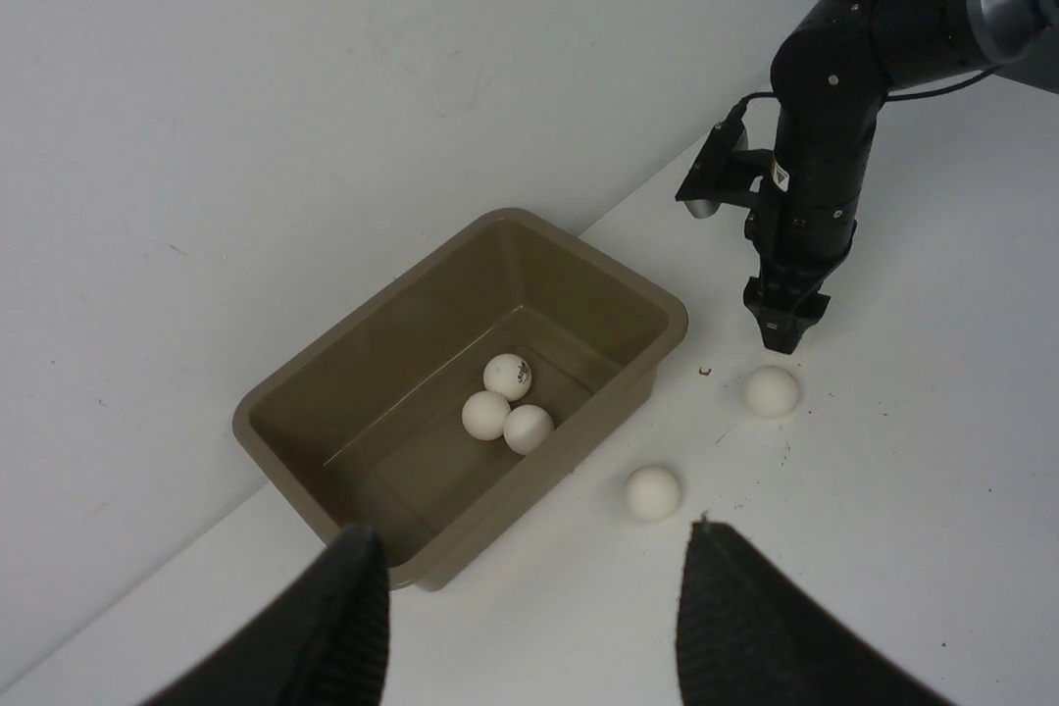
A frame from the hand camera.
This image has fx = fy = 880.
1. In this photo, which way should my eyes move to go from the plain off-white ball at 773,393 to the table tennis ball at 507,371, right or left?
left
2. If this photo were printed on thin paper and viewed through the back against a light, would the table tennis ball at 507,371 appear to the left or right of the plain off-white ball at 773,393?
right
